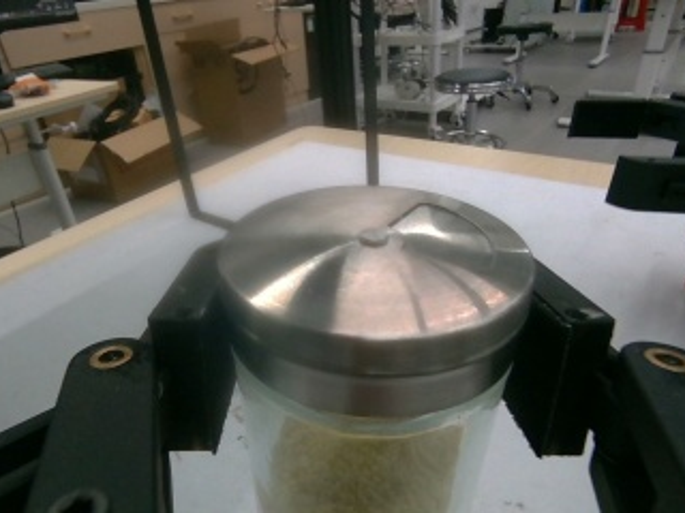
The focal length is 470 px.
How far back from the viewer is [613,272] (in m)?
0.32

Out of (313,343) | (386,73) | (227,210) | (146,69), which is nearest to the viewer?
(313,343)

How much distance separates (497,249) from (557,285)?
0.045 ft

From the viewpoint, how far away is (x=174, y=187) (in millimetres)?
537

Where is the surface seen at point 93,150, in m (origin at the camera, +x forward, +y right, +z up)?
(1.939, -1.080, 0.459)

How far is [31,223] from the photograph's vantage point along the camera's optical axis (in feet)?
6.39

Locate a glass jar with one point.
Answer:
(371, 449)

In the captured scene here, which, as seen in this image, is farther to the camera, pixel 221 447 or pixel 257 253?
pixel 221 447

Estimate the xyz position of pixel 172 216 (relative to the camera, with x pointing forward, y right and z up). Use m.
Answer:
(0.432, -0.162, 0.038)

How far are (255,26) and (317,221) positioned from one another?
325.9 cm

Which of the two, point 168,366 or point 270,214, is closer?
point 168,366

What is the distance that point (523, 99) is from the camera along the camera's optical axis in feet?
10.24

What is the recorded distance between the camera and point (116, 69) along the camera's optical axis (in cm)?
233.2

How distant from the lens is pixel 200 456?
0.689 feet

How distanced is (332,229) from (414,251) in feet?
0.05

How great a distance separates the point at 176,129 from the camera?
1.287ft

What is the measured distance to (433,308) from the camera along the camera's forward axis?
0.219ft
